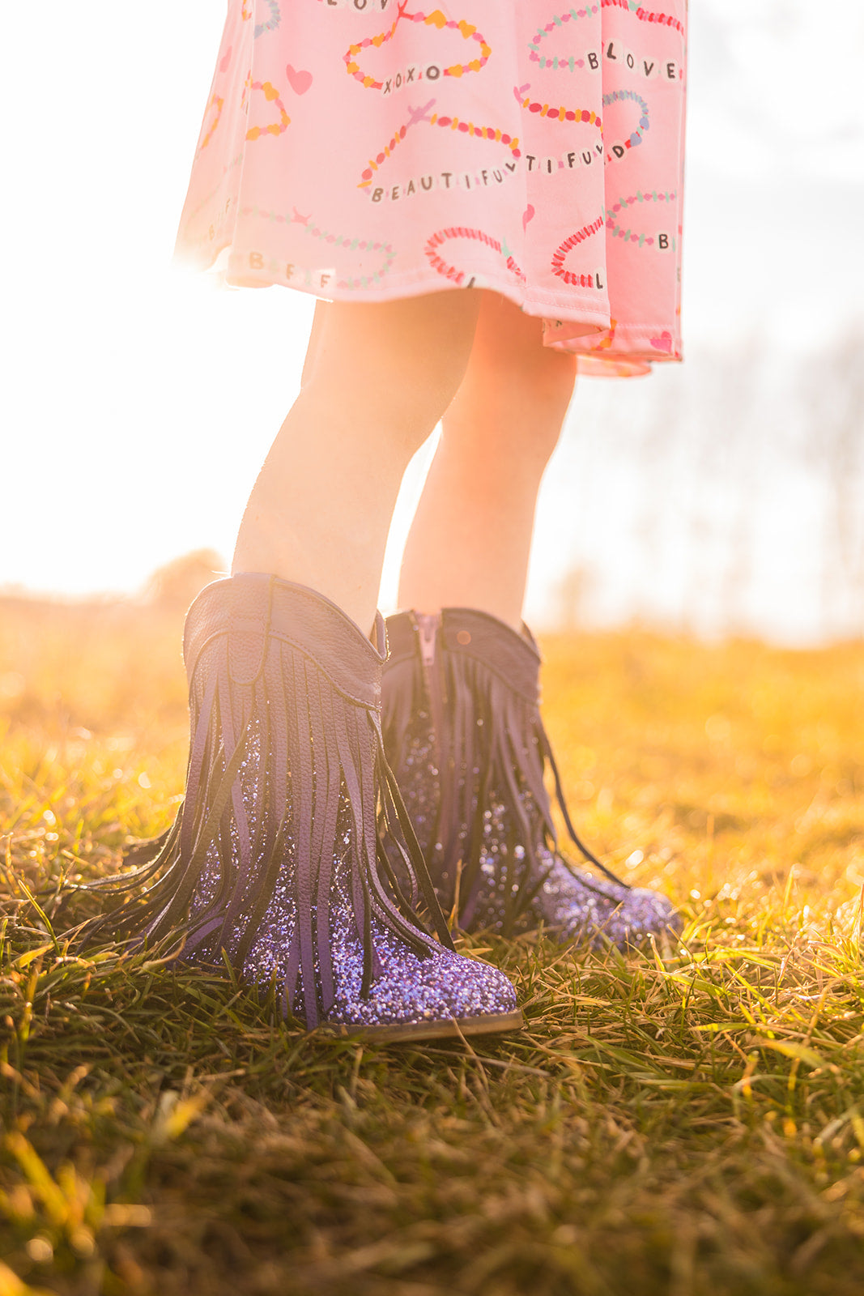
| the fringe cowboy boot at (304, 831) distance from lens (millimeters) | 429 |
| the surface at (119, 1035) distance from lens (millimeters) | 387 |
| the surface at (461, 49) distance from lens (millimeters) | 404 |
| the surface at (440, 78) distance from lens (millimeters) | 401 |
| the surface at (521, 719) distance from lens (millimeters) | 576 |
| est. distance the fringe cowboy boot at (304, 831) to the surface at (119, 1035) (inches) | 3.8 |
